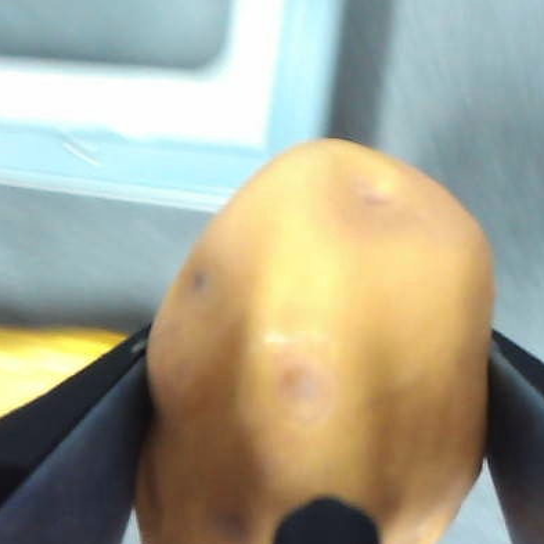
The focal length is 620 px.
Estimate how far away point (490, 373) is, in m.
0.11
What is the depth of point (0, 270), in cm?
27.2
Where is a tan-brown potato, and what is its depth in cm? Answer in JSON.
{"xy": [320, 341], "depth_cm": 8.6}
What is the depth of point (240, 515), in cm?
8.6
